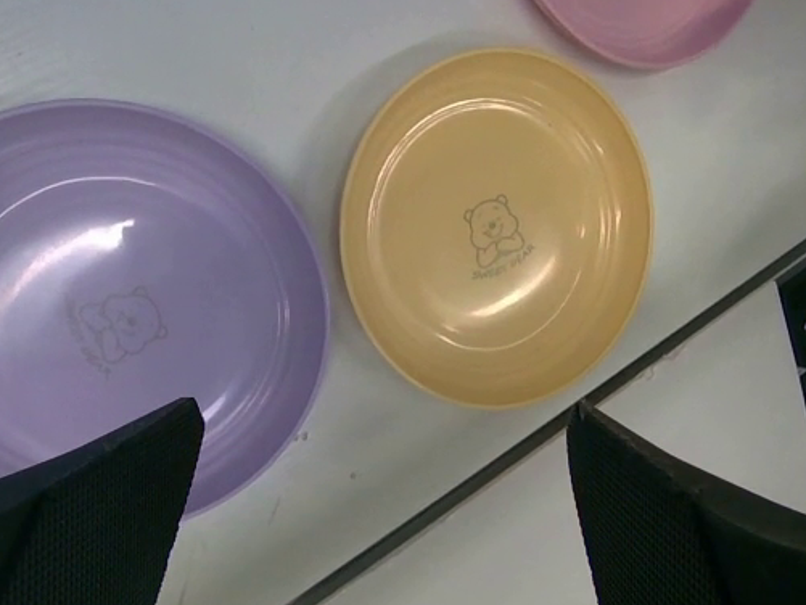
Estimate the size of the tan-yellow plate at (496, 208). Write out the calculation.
True size ≈ 20.3 cm
Edges: (497, 50), (497, 406)
Apparent size = 406 - 50 = 356 px
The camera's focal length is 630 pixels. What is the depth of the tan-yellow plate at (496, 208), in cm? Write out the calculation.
Depth = focal length * true size / apparent size = 630 * 20.3 / 356 = 35.9 cm
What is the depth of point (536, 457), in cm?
40.8
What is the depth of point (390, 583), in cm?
38.2
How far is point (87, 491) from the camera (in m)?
0.096
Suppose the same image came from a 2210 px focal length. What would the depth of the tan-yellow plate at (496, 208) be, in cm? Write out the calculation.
Depth = focal length * true size / apparent size = 2210 * 20.3 / 356 = 126.0 cm
